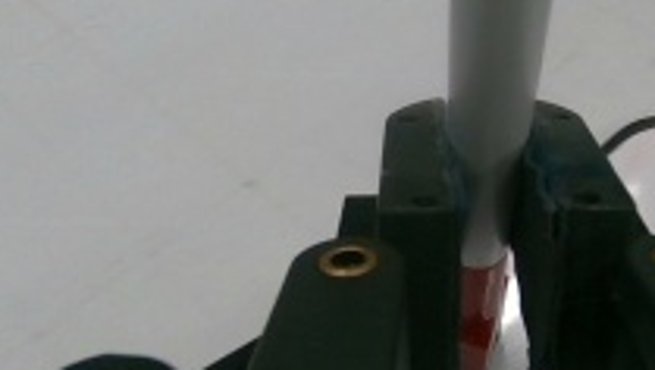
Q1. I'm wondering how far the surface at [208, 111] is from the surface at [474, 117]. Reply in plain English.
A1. I get 13.3 centimetres.

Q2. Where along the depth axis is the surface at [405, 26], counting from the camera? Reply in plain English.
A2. Depth: 22.0 centimetres.

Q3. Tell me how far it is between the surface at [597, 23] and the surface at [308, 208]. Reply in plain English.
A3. 11.0 centimetres

